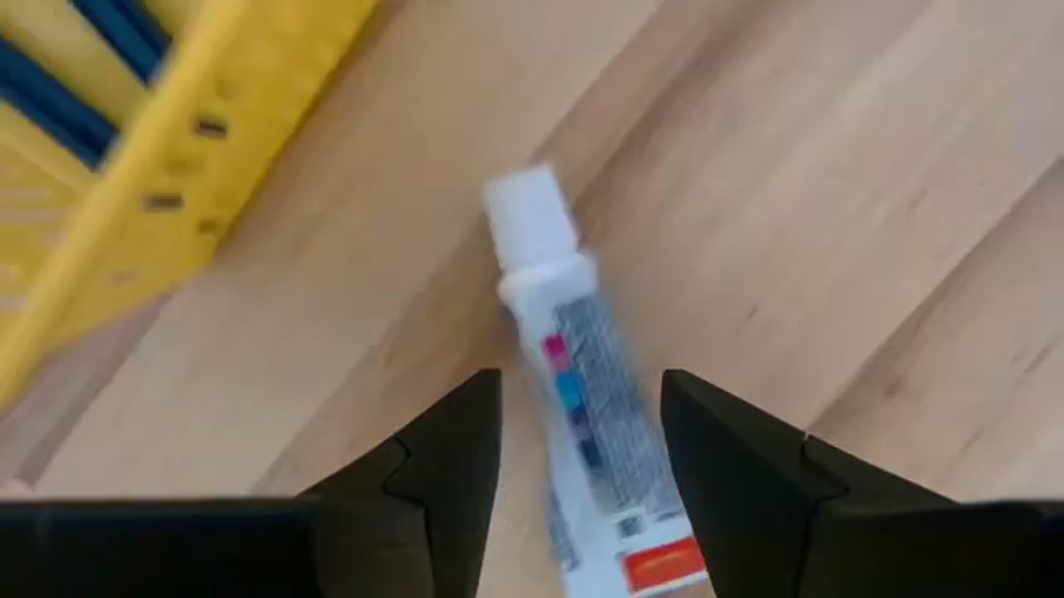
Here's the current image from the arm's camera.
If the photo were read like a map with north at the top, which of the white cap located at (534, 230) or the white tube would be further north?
the white cap
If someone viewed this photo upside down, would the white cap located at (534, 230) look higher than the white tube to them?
no
